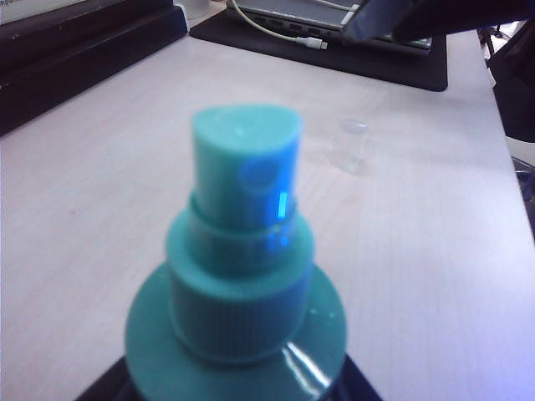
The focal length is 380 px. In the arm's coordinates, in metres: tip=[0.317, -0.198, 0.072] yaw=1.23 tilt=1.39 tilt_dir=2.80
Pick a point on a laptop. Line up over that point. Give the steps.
Laptop: pixel (298, 17)
Where the gripper would land: (237, 353)
Gap right in the image ~ 0.030 m
Gap up in the image ~ 0.371 m
Image right, in the arm's axes = (cos(yaw), sin(yaw)) = (cos(1.23), sin(1.23)) = (0.334, 0.942)
Image up, in the arm's axes = (-sin(yaw), cos(yaw)) = (-0.942, 0.334)
Move = gap right * image right + gap up * image up = 0.030 * (0.334, 0.942) + 0.371 * (-0.942, 0.334) = (-0.339, 0.152) m
Goal = tip + move = (0.317, -0.198) + (-0.339, 0.152) = (-0.022, -0.046) m
Distance to move = sqrt((-0.339)**2 + 0.152**2) = 0.372 m
Lined up before moving (within 0.02 m)? 0.372 >= 0.02, so no
